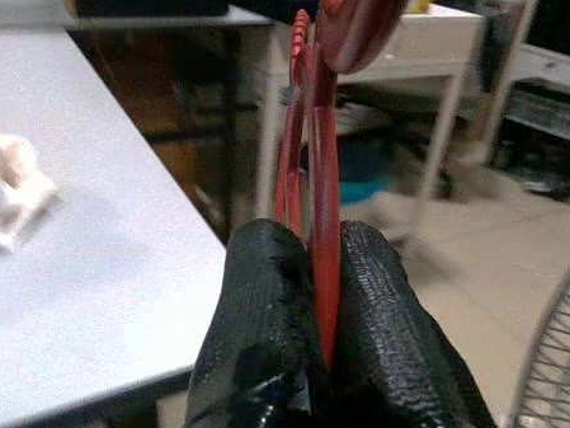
> Estimate the real-world distance between the point at (67, 205) and the point at (60, 300). Report lengths in mm.
99 mm.
> Of the two, the point at (376, 235) and the point at (60, 300), which one is farther back?
The point at (60, 300).
> What distance is there between the point at (66, 170) and the point at (13, 294) in mm?
146 mm.
